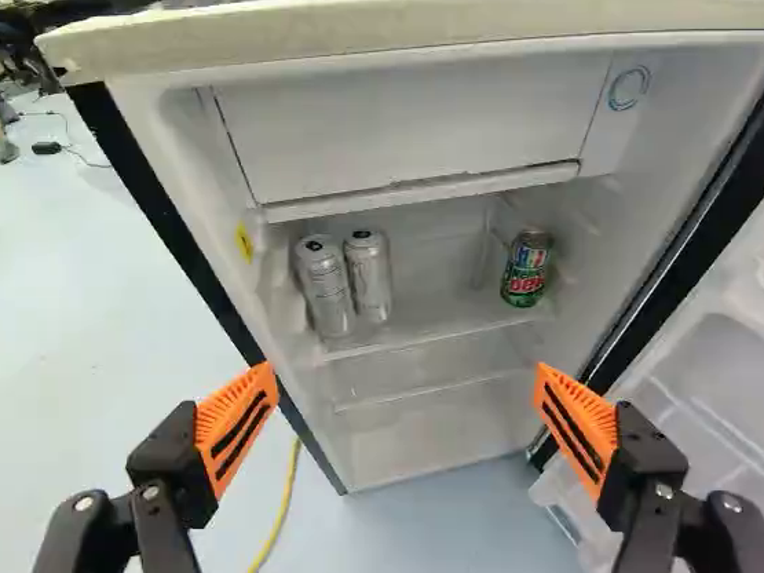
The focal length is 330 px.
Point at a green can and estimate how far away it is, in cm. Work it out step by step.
Position in the image: (526, 269)
Edges: (518, 307), (534, 230)
Span in the image = sqrt((534 - 518)^2 + (307 - 230)^2) = 79 px
Physical span ≈ 12.6 cm
Depth = focal length * physical span / span in the image = 330 * 12.6 / 79 = 52.6 cm
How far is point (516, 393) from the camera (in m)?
0.742
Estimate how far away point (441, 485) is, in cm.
71.0
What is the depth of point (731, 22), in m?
0.196
